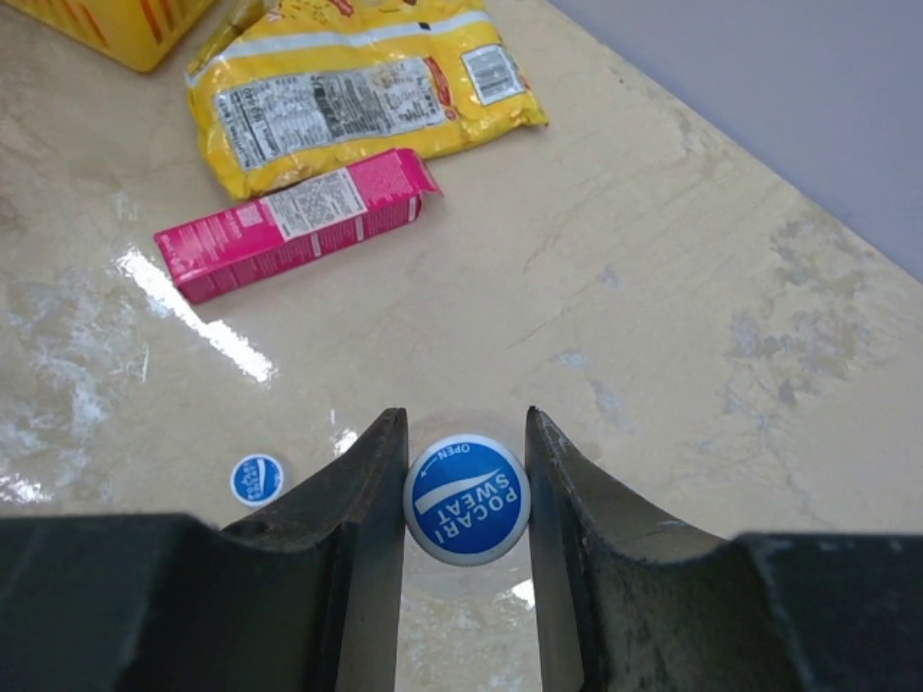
**Which is horizontally closer to the image's right edge, the pink packet at column 232, row 248 or the blue bottle cap at column 466, row 489?**
The blue bottle cap

**Which direction, right or left, is a sideways-moving arm going if it passes over the blue bottle cap at column 466, row 489 before the pink packet at column 232, row 248?**
Left

**Using a camera frame where z increases straight out from the lens, is the z value of the pink packet at column 232, row 248 smaller than that of the blue bottle cap at column 466, row 489?**
No

**If they were matching objects, which would take up more pixels in this wrist-camera shot, the pink packet at column 232, row 248 or the blue bottle cap at column 466, row 489?**
The blue bottle cap

**If I poke the yellow basket at column 136, row 32 on its right side, will it slide toward the centre of the photo?**
No

